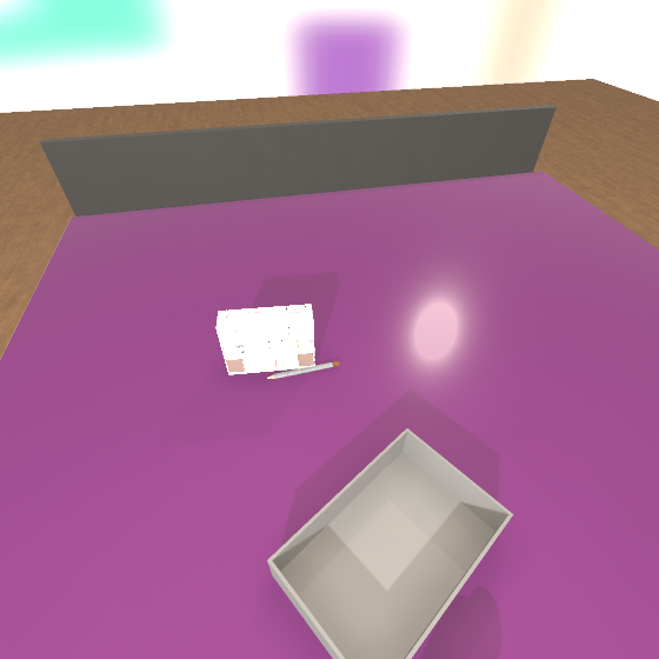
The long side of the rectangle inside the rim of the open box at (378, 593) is 0.181 m.
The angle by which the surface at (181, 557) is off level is 0 deg.
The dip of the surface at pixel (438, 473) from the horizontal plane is 89 deg.
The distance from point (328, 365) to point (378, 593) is 0.268 m.
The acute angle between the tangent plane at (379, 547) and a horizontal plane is 0 deg.
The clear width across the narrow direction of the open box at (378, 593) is 0.118 m.
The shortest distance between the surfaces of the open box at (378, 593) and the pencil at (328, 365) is 0.143 m.
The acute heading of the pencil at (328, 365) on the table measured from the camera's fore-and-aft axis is 75 deg.
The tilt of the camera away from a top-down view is 46 deg.
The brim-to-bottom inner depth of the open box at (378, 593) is 0.043 m.
